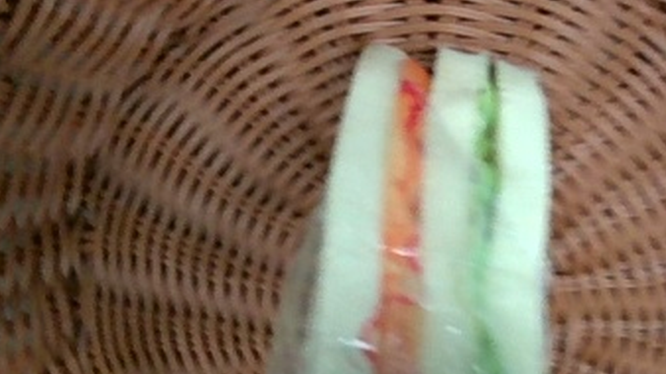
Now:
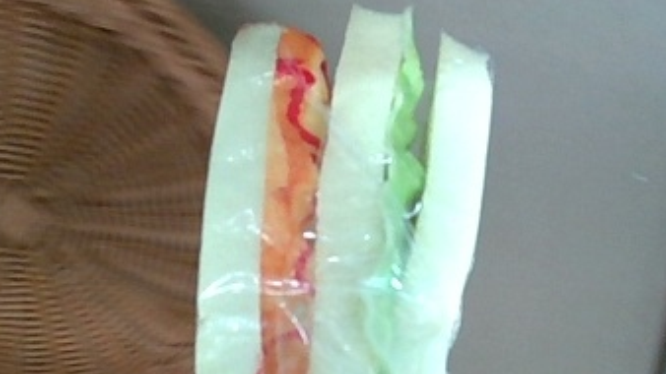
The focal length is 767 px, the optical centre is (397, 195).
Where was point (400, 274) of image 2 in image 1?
moved
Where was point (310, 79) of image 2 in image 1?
moved
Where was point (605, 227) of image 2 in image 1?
out of view
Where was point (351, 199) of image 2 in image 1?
moved
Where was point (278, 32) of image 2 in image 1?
moved
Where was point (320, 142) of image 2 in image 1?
moved
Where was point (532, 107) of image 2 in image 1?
out of view
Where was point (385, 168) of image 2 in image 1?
moved
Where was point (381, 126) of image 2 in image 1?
moved
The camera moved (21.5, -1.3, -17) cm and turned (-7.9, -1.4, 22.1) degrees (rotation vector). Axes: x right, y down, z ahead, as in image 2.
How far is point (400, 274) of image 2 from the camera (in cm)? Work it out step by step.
In image 1: it moved, so can't triangulate
Depth ≈ 11.5 cm
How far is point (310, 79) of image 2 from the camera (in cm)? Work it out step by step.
In image 1: it moved, so can't triangulate
Depth ≈ 13.0 cm
